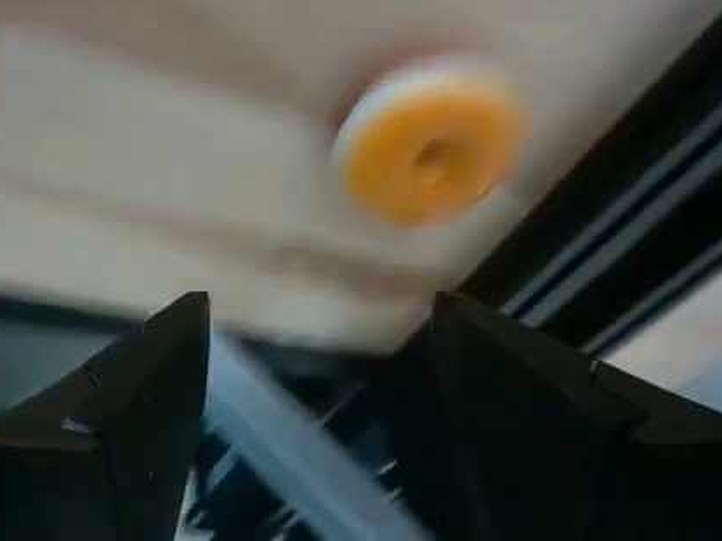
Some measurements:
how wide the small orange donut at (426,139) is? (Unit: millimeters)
approximately 55 mm
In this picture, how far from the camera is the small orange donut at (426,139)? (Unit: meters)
approximately 0.162 m
